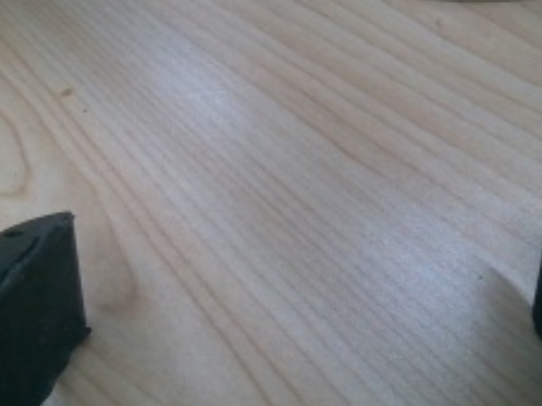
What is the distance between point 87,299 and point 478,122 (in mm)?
93

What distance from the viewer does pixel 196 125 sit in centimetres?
11.8

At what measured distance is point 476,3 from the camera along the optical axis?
138 millimetres

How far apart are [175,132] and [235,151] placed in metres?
0.015

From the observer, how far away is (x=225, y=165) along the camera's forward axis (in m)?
0.114

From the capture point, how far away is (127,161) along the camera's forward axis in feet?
0.373

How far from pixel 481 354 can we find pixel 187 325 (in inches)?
2.15

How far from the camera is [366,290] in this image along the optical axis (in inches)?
3.99

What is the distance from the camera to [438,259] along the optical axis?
105 millimetres

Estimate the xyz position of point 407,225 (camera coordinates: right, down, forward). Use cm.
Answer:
(2.8, 0.5, 10.8)

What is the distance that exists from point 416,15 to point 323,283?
0.257ft

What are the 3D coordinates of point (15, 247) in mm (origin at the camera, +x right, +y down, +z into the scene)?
(-36, 6, 73)

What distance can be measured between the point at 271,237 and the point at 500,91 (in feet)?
0.220

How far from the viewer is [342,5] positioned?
0.137 meters

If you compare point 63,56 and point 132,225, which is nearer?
point 132,225

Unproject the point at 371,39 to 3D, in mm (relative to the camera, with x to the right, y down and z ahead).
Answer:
(25, -42, 131)

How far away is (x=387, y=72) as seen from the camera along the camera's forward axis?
0.126 m

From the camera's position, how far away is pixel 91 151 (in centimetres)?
11.5
